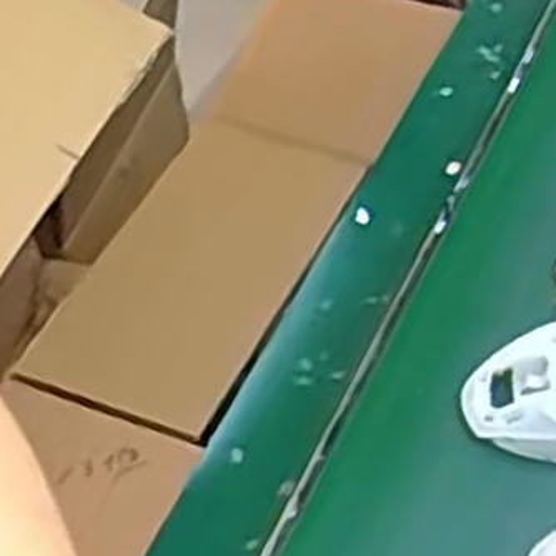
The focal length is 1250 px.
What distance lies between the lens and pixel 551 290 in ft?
2.077

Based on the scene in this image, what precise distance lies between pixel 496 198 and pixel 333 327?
4.88 inches

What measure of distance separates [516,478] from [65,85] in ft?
1.923

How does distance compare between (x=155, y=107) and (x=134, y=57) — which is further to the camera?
(x=155, y=107)

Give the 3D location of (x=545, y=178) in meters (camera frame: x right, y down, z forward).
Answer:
(0.148, -0.055, 0.685)

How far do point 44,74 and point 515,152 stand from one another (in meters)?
0.463

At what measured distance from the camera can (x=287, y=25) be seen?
1213 mm

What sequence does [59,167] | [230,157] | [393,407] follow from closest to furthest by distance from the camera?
[393,407]
[59,167]
[230,157]

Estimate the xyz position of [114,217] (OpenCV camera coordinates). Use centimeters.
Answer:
(-18.4, -6.8, 143.9)

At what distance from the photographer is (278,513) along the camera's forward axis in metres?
0.562

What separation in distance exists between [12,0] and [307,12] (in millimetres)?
288

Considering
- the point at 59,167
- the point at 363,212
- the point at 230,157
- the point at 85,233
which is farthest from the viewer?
the point at 85,233

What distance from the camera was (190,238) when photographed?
130.3 centimetres

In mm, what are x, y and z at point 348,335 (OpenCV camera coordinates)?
(36, 29, 625)

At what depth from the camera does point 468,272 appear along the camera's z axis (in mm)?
644

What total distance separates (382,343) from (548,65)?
23.2 centimetres

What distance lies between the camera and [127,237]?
1.341 meters

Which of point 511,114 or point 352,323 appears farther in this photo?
point 511,114

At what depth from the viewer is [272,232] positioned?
4.111 feet

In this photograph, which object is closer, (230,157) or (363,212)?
(363,212)

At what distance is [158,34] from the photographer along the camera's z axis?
105.4 cm

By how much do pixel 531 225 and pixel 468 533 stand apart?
0.612 ft

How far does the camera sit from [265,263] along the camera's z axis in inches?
50.09
